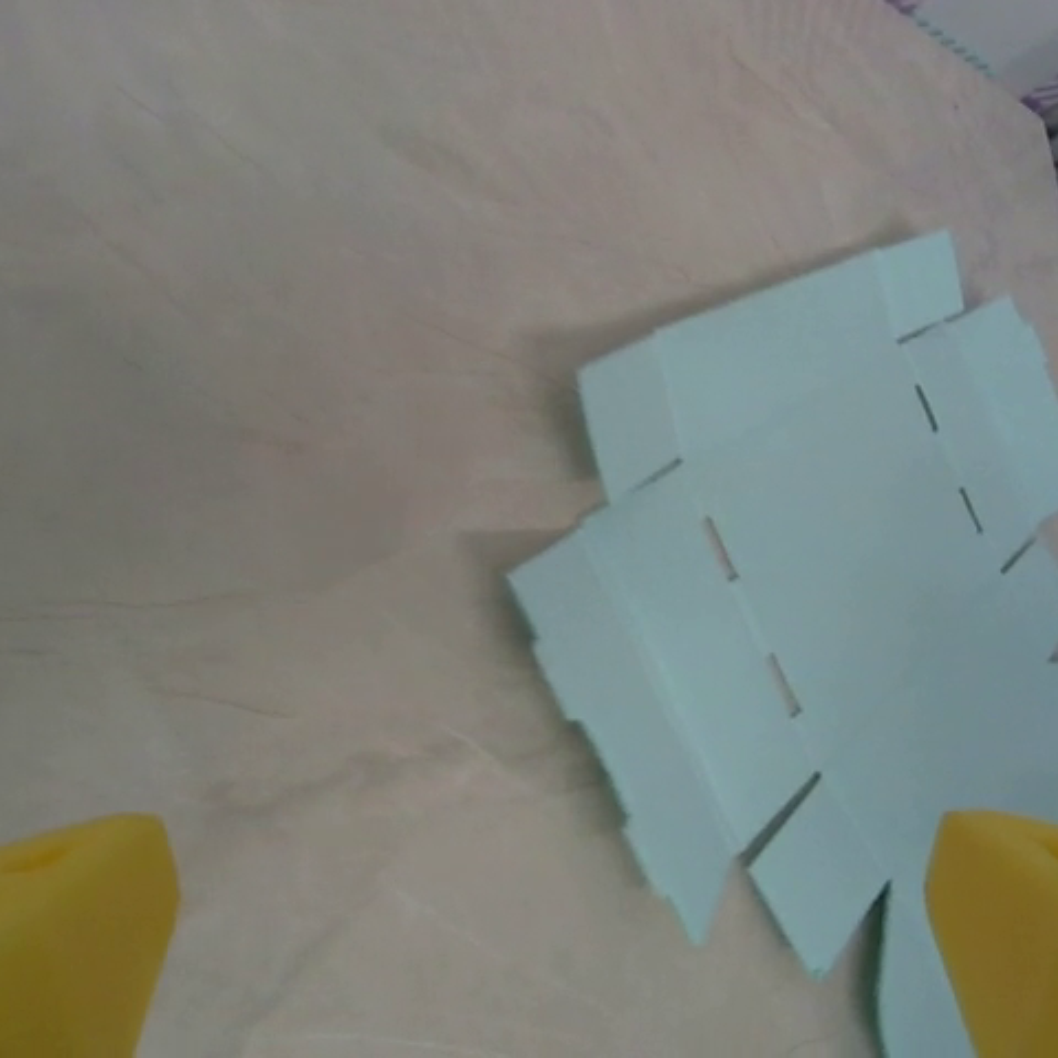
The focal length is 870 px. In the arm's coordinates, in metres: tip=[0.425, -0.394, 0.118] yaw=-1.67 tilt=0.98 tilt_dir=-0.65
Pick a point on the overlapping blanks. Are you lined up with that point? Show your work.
Overlapping blanks: pixel (821, 598)
Going straight down, the gripper lands at: (248, 846)
Gap right in the picture ≈ 0.176 m
Gap up in the picture ≈ 0.073 m
Picture right, in the arm's axes = (cos(yaw), sin(yaw)) = (cos(-1.67), sin(-1.67)) = (-0.099, -0.995)
Picture up, in the arm's axes = (-sin(yaw), cos(yaw)) = (0.995, -0.099)
Move = gap right × picture right + gap up × picture up = 0.176 × (-0.099, -0.995) + 0.073 × (0.995, -0.099) = (0.055, -0.182) m
Target = tip + move = (0.425, -0.394) + (0.055, -0.182) = (0.480, -0.576) m
Length of the move = √(0.055² + (-0.182)²) = 0.190 m
Lined up (within 0.02 m)? 0.190 ≥ 0.02, so no
